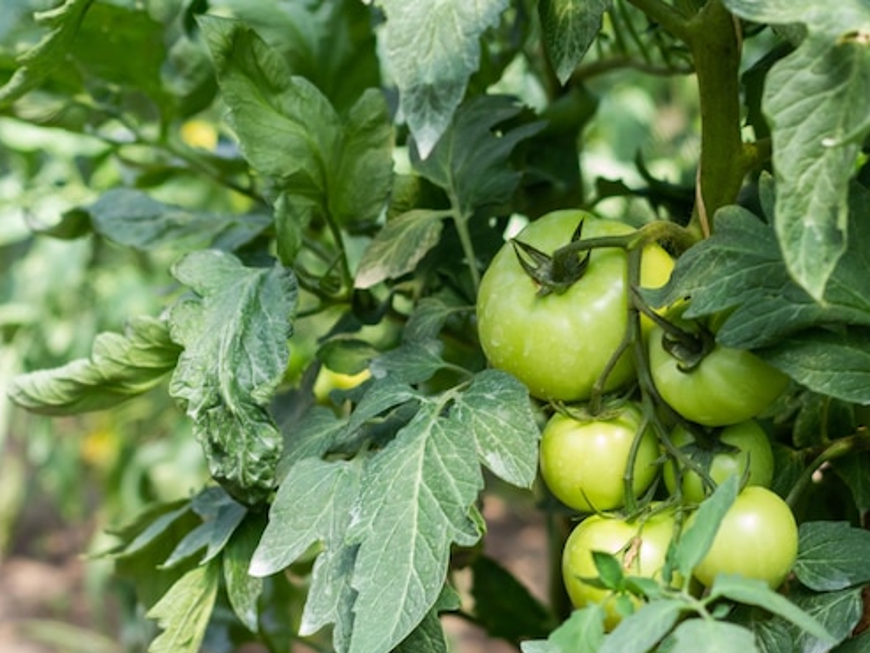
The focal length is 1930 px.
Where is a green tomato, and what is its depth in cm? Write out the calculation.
Location: (558, 318)
Edges: (547, 399), (569, 210)
Size in pixels = √((569 − 547)² + (399 − 210)²) = 190 px
Real size ≈ 7.2 cm
Depth = focal length × real size / size in pixels = 1930 × 7.2 / 190 = 73.1 cm
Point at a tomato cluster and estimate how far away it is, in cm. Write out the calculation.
Location: (632, 408)
Edges: (537, 221), (720, 570)
Size in pixels = √((720 − 537)² + (570 − 221)²) = 394 px
Real size ≈ 14.7 cm
Depth = focal length × real size / size in pixels = 1930 × 14.7 / 394 = 72.0 cm
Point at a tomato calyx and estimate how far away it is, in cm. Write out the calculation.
Location: (555, 263)
Edges: (519, 263), (590, 258)
Size in pixels = √((590 − 519)² + (263 − 258)²) = 71 px
Real size ≈ 2.7 cm
Depth = focal length × real size / size in pixels = 1930 × 2.7 / 71 = 73.4 cm
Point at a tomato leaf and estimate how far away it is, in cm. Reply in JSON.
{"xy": [410, 532], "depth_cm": 69.6}
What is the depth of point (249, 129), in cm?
78.3
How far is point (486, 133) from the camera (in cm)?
84.4
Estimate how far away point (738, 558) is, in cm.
67.6
